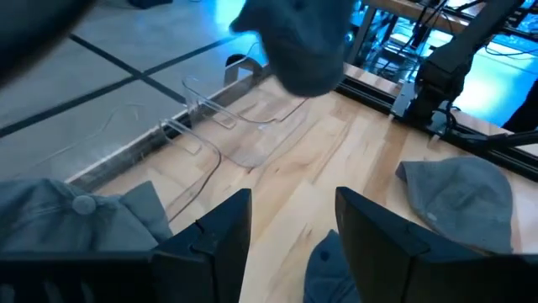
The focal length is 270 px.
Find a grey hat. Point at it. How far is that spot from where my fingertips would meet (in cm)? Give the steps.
Where the fingertips would meet: at (296, 202), depth ≈ 11.0 cm
Grey hat: at (458, 186), depth ≈ 45.7 cm
Ahead = object depth − fingertip depth = 45.7 − 11.0 = 34.7 cm
Right of the fingertips ≈ 30.8 cm
Down from the fingertips ≈ 3.4 cm
Distance = √(ahead² + right² + down²) = √(34.7² + 30.8² + 3.4²) = 46.5 cm
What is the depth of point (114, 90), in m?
1.90
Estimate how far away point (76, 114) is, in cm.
165.6
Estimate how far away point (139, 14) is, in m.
2.97
